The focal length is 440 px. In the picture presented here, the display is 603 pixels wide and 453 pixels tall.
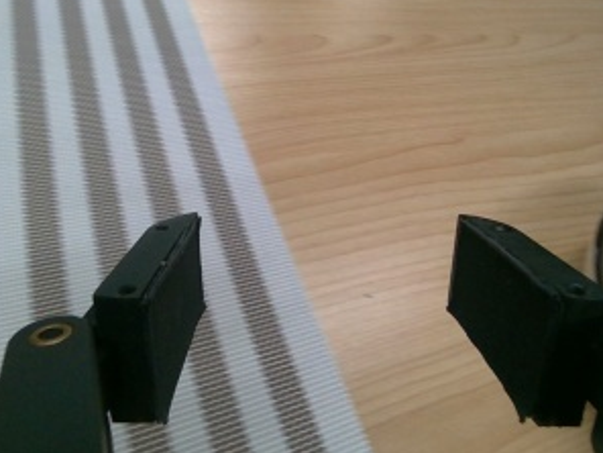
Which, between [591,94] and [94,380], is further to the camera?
[591,94]

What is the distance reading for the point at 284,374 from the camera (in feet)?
0.500

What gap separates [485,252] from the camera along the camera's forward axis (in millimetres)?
90

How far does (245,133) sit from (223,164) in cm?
2.4

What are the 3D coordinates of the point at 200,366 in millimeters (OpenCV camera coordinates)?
(-34, 47, 147)

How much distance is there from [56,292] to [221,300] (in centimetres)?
5.6

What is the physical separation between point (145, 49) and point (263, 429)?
7.61 inches

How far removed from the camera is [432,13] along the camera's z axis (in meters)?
0.329

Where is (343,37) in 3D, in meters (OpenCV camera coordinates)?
(0.027, -0.121, 0.281)

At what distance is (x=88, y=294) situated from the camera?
15.1cm

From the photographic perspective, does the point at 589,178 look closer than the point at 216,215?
No

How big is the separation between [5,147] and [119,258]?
70 millimetres

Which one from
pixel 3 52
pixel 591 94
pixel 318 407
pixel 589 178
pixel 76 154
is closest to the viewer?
pixel 318 407

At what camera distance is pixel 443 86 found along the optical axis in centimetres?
27.7

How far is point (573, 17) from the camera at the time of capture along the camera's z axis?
1.273 ft

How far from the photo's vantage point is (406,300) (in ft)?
0.599

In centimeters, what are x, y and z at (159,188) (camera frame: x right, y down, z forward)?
(-5.9, -1.6, 18.3)

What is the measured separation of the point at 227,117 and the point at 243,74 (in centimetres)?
3.6

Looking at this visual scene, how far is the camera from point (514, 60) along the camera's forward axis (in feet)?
1.046

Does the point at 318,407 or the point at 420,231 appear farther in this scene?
the point at 420,231

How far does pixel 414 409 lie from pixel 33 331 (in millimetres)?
132

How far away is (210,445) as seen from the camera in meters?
0.135

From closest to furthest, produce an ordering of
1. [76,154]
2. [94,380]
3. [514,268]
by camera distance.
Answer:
[94,380] → [514,268] → [76,154]
